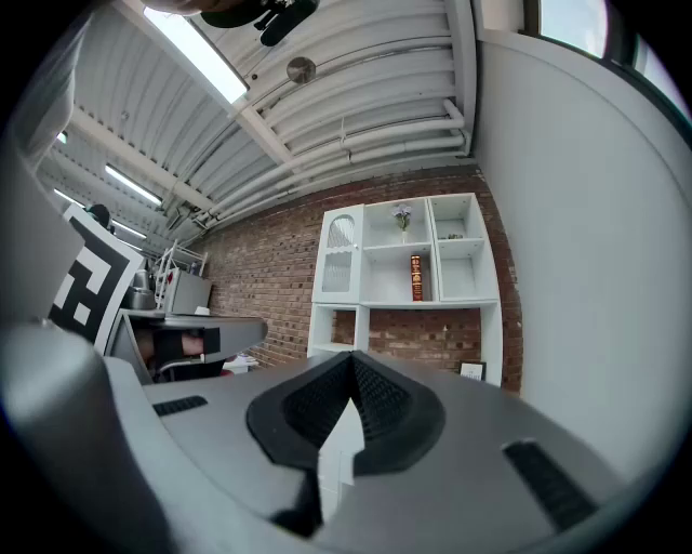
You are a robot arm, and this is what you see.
Q1. Hey, which is nearer the camera, the surface at (203, 287) or the book at (414, 276)?
A1. The book at (414, 276).

